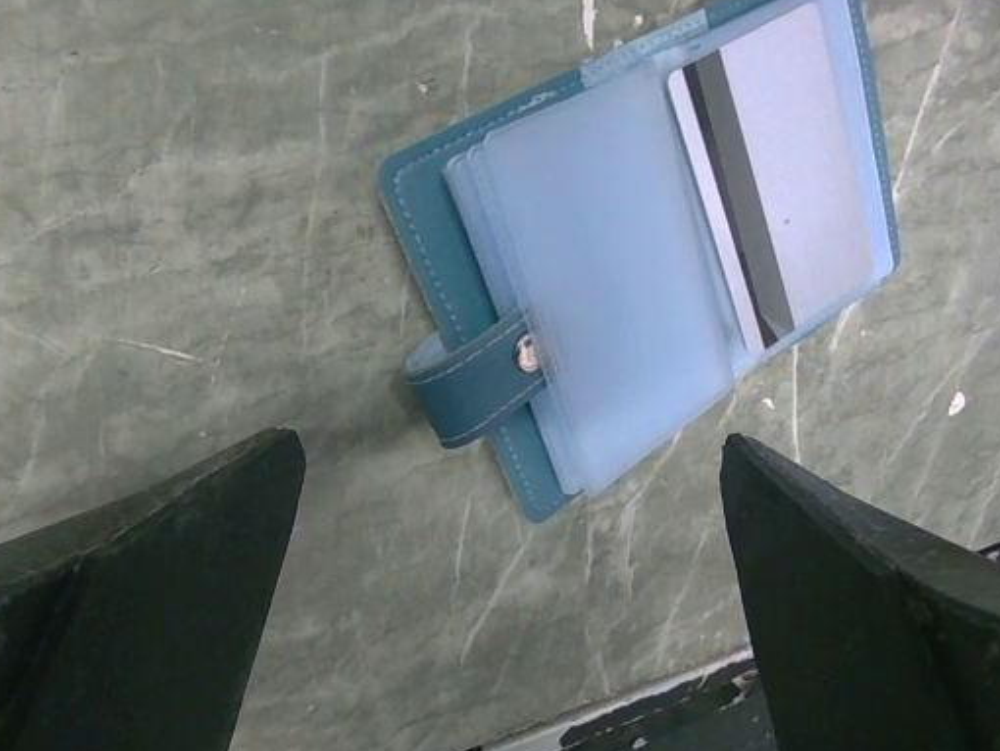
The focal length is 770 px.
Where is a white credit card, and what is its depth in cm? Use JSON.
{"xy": [757, 106], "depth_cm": 20.7}
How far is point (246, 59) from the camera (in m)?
0.15
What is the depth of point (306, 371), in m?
0.17
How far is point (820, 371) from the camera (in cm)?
25.7
